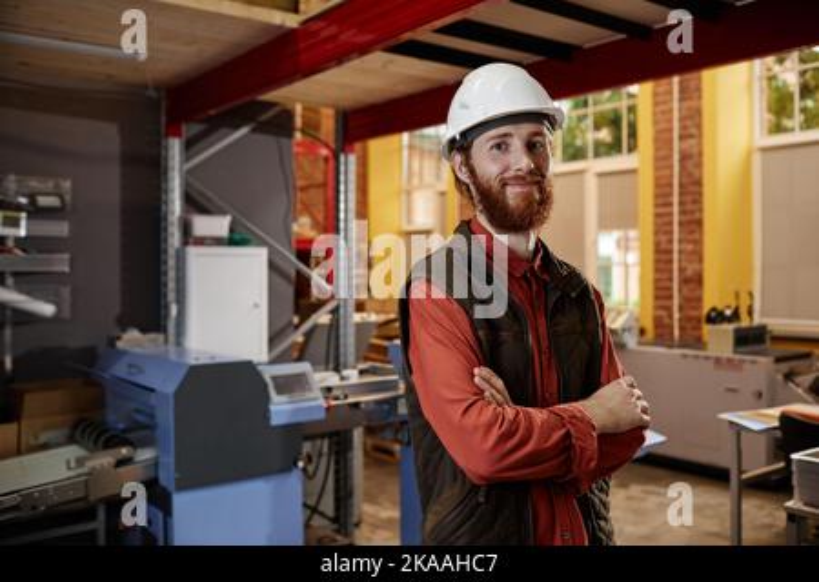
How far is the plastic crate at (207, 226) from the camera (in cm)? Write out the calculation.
Endpoints: (188, 225), (230, 227)
Actual size: about 20.1 cm
Apparent size = sqrt((230 - 188)^2 + (227 - 225)^2) = 42 px
Focal length: about 740 px
Distance from the camera = focal length * actual size / apparent size = 740 * 20.1 / 42 = 354.1 cm
